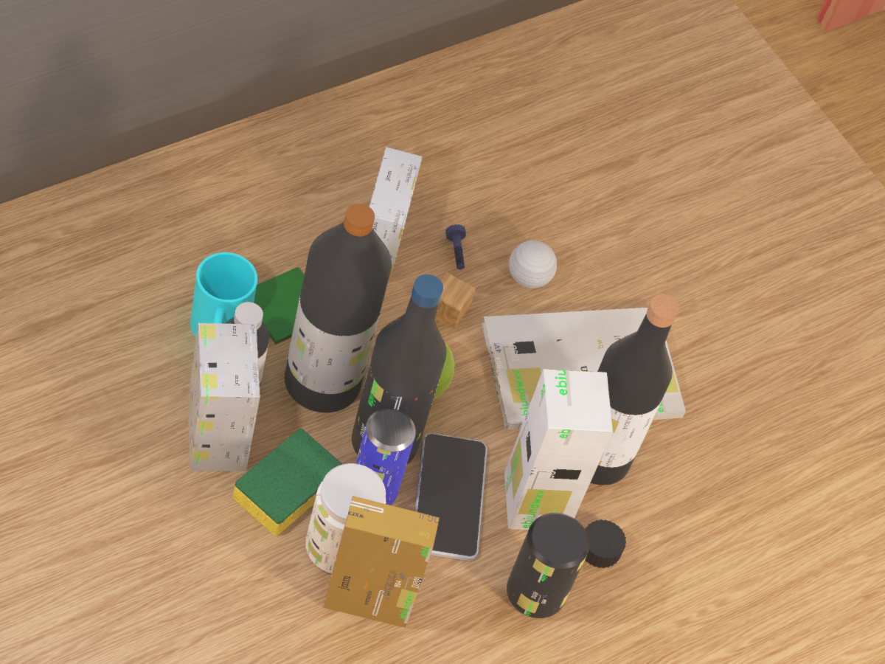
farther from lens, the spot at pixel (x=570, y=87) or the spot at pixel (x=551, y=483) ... the spot at pixel (x=570, y=87)
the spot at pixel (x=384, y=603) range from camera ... 2.29 m
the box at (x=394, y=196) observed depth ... 2.52 m
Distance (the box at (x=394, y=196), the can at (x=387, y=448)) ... 0.36 m
